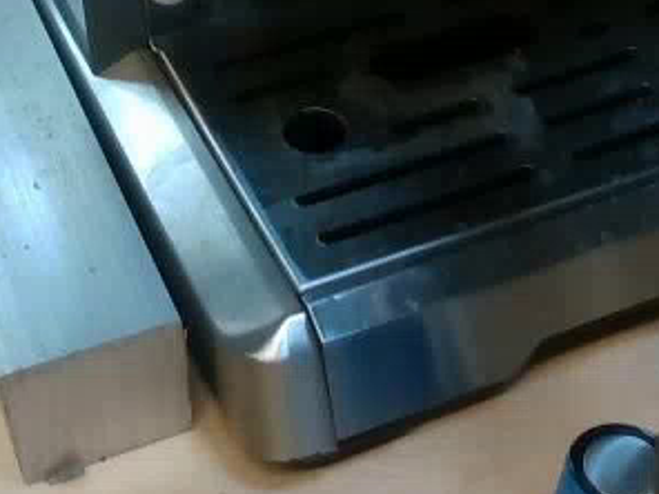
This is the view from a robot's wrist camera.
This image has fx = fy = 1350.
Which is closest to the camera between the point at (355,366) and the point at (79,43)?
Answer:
the point at (355,366)
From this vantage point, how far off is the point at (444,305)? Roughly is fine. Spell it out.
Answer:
thirty-six centimetres
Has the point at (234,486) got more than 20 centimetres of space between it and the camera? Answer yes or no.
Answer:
yes
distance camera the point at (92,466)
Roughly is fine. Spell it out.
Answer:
thirty-eight centimetres
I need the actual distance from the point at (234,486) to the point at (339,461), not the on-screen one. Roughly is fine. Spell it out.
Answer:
three centimetres
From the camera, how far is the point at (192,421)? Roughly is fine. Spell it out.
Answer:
thirty-nine centimetres
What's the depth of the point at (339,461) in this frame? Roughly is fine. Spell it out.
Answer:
thirty-nine centimetres
